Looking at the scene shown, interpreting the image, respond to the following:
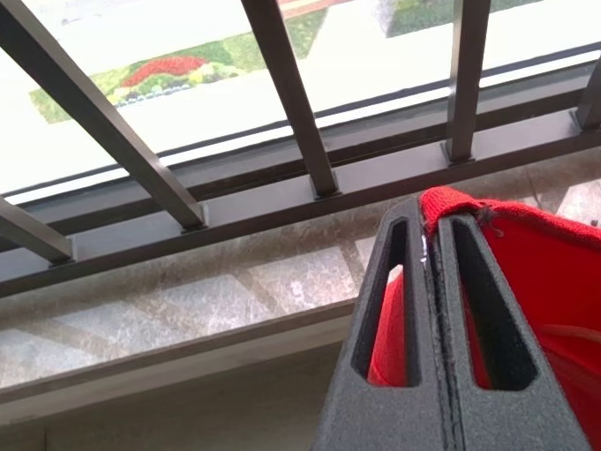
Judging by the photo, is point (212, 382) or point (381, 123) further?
point (212, 382)

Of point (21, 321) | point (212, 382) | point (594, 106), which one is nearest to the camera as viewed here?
point (594, 106)

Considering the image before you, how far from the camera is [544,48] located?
1.833 feet

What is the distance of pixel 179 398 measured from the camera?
0.845m

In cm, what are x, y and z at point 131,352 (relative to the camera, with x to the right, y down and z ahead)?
(-16.6, 12.7, 59.3)

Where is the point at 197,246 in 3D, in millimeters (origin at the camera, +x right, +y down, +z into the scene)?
(-99, 21, 578)

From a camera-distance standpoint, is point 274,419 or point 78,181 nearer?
point 78,181

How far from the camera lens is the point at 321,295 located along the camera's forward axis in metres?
0.571

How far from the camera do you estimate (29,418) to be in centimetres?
83.2

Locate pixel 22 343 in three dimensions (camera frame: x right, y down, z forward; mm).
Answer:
(-286, 124, 632)

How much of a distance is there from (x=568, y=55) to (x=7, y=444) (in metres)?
0.893

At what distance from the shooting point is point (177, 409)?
2.760 feet

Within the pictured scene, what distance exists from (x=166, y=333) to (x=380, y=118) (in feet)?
1.004

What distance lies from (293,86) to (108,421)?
64.2 centimetres

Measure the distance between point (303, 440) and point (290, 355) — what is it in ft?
0.394

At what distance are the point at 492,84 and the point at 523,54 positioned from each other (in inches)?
1.67

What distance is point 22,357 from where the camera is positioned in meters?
0.630

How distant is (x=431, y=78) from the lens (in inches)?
22.32

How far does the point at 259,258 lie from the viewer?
0.600m

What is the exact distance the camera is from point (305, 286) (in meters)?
0.578

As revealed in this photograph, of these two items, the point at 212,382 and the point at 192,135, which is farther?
the point at 212,382

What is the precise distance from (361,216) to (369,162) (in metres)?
0.070

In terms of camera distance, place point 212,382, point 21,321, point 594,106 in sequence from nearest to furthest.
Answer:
point 594,106
point 21,321
point 212,382
